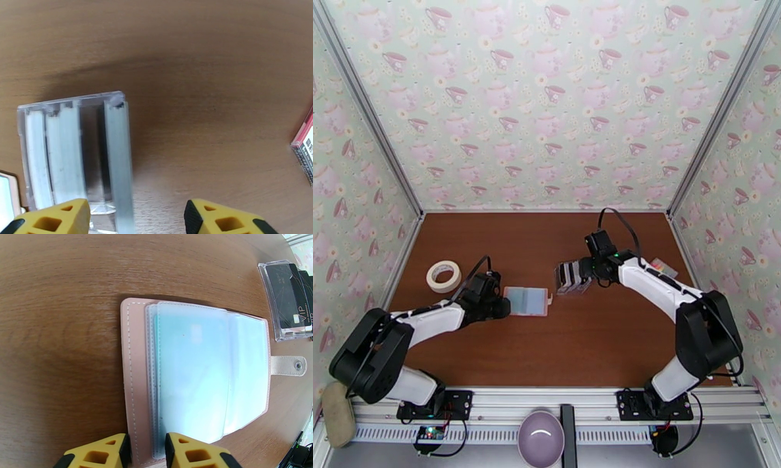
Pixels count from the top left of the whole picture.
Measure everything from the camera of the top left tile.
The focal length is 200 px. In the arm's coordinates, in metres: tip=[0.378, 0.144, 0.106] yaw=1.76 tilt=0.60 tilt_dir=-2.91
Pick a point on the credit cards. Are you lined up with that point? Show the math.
Credit cards: at (59, 155)
Going straight down, the gripper lands at: (149, 166)
Error right in the image ≈ -0.065 m
Error up in the image ≈ 0.018 m
Image right, in the arm's axes = (cos(yaw), sin(yaw)) = (cos(1.76), sin(1.76)) = (-0.188, 0.982)
Image up, in the arm's axes = (-sin(yaw), cos(yaw)) = (-0.982, -0.188)
Move = error right * image right + error up * image up = -0.065 * (-0.188, 0.982) + 0.018 * (-0.982, -0.188) = (-0.005, -0.067) m
Target = tip + move = (0.378, 0.144) + (-0.005, -0.067) = (0.373, 0.077) m
Distance to move = sqrt((-0.005)^2 + (-0.067)^2) = 0.067 m
Lined up (within 0.02 m)? 0.067 >= 0.02, so no
